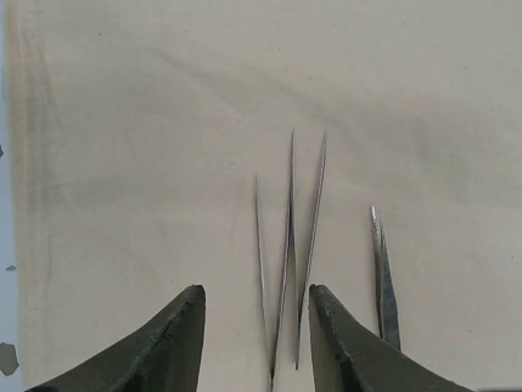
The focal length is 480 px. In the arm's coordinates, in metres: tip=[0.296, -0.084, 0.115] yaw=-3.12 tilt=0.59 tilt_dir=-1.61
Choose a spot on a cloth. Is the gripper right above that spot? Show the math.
Cloth: at (475, 59)
Spot straight below the gripper: (257, 209)
Error right in the picture ≈ 0.107 m
Error up in the picture ≈ 0.076 m
Picture right, in the arm's axes = (cos(yaw), sin(yaw)) = (cos(-3.12), sin(-3.12)) = (-1.000, -0.022)
Picture up, in the arm's axes = (-sin(yaw), cos(yaw)) = (0.022, -1.000)
Move = error right × picture right + error up × picture up = 0.107 × (-1.000, -0.022) + 0.076 × (0.022, -1.000) = (-0.105, -0.078) m
New position = tip + move = (0.296, -0.084) + (-0.105, -0.078) = (0.191, -0.162) m
Distance to move = √((-0.105)² + (-0.078)²) = 0.131 m
Lined up (within 0.02 m)? 0.131 ≥ 0.02, so no
